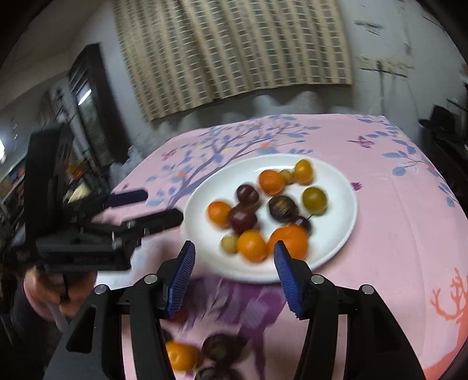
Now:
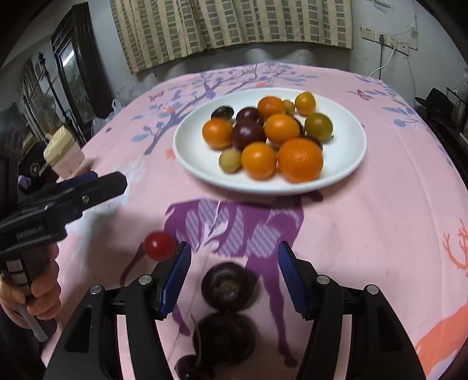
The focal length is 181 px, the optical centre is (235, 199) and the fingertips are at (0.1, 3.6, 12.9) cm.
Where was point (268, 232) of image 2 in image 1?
[258, 307]
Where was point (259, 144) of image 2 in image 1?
[252, 232]
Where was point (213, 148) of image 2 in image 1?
[217, 227]
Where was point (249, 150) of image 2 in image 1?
[244, 238]
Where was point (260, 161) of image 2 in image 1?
[253, 251]
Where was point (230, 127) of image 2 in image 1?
[229, 209]
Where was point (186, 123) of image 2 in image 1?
[193, 200]
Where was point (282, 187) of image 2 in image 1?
[272, 273]
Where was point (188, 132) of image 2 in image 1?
[195, 210]
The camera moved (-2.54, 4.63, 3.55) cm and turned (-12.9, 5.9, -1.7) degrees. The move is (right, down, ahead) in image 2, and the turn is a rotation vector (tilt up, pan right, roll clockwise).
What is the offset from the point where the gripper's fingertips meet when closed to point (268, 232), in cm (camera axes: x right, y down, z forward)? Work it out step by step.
Same point in image 1: (258, 307)
Lens distortion: noticeable, but triangulation still works here
With the camera's turn undone = (258, 307) rotated by (12.9, -5.9, 1.7) degrees = (236, 257)
Parallax in x = 236 - 268 = -32 px
Pixels from centre = 236 - 235 = 1 px
Depth = (focal length * move right - pixels from centre * move ahead) / parallax = (181 * (-2.54) - 1 * 3.55) / (-32) = (-459.74 - 3.55) / (-32) = -463.29 / (-32) = 14.5 cm
Right of the camera = (x - centre x) * depth / focal length = (268 - 235) * 14.5 / 181 = 2.6 cm
Down from the camera = (y - centre y) * depth / focal length = (232 - 199) * 14.5 / 181 = 2.6 cm
From the fingertips = (right, down, depth) - fingertips = (2.6, 2.6, 14.5) - (0.1, 3.6, 12.9) = (2.5, -1.0, 1.6) cm
Between the fingers? no
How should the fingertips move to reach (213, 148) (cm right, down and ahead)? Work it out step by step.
Same point in image 1: (217, 227)
Lens distortion: small
With the camera's turn undone = (217, 227) rotated by (12.9, -5.9, 1.7) degrees = (198, 185)
Parallax in y = 185 - 148 = 37 px
Pixels from centre = 185 - 199 = -14 px
Depth = (focal length * move down - pixels from centre * move ahead) / parallax = (181 * 4.63 - (-14) * 3.55) / 37 = (838.03 - (-49.7)) / 37 = 887.73 / 37 = 24.0 cm
Right of the camera = (x - centre x) * depth / focal length = (213 - 235) * 24.0 / 181 = -2.9 cm
Down from the camera = (y - centre y) * depth / focal length = (148 - 199) * 24.0 / 181 = -6.8 cm
From the fingertips = (right, down, depth) - fingertips = (-2.9, -6.8, 24.0) - (0.1, 3.6, 12.9) = (-3.0, -10.4, 11.1) cm
Between the fingers? no
